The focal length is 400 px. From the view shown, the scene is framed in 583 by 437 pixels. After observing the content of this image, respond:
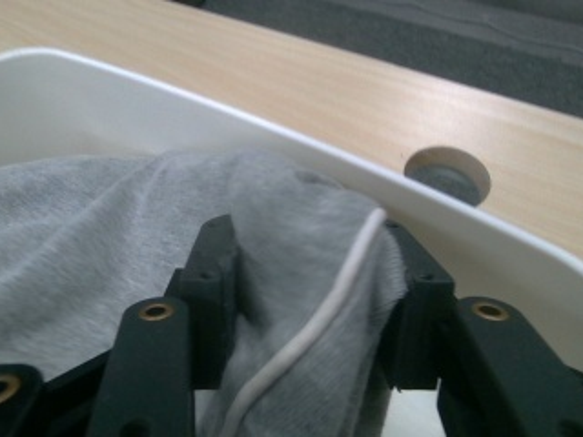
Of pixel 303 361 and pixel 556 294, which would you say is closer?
pixel 303 361

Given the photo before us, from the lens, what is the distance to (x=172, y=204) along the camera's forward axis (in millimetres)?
116

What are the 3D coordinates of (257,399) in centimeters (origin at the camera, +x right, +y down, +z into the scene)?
(-0.6, 3.4, 7.4)

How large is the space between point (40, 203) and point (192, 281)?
80 mm

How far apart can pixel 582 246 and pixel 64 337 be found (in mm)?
246

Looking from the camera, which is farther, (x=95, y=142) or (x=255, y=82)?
(x=255, y=82)

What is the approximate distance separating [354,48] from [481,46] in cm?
40.0

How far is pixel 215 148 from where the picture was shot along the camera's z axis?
0.557ft

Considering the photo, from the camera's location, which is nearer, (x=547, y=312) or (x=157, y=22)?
(x=547, y=312)

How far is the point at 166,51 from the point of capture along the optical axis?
0.330 meters

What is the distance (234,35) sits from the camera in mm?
337

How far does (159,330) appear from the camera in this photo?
0.200 ft

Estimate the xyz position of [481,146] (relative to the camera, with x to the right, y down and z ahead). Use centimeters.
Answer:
(12.1, -4.6, 26.1)

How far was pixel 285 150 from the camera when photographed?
0.148 metres

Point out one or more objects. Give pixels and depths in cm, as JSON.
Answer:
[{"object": "tub wall", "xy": [150, 101], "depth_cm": 17.0}, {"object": "sweatshirt", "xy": [59, 246], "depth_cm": 10.2}]

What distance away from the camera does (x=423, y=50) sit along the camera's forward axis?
4.299 feet

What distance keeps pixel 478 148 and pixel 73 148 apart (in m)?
0.249

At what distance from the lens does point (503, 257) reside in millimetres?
126
